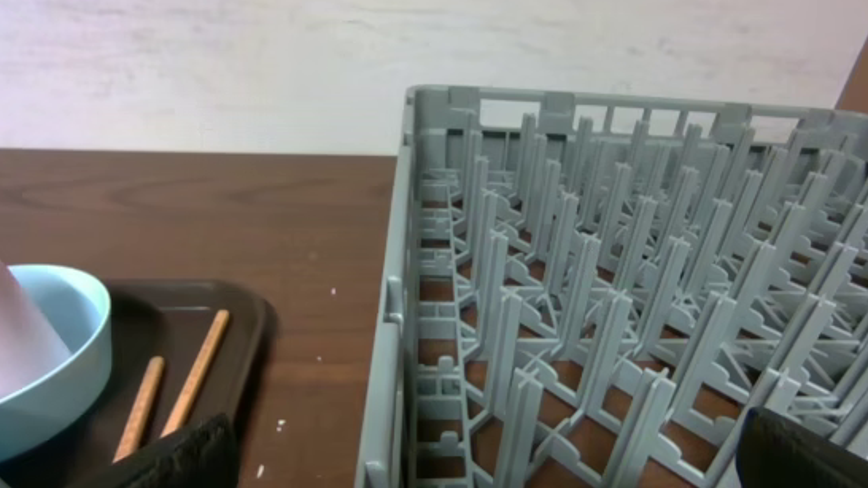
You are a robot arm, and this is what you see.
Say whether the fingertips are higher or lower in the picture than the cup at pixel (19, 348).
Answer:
In the picture, the fingertips appear lower than the cup at pixel (19, 348).
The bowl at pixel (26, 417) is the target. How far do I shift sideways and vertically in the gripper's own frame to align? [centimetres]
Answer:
Shift 20.9 centimetres left and 9.1 centimetres down.
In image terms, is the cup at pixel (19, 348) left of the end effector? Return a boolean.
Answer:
true
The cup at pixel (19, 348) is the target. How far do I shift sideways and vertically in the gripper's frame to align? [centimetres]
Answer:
The gripper should go 20.9 centimetres left and 6.0 centimetres down.
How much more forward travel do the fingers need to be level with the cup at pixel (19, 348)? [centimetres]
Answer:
Still 12.3 centimetres.
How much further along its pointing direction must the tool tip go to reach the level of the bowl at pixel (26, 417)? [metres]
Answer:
Looks like 0.113 metres.
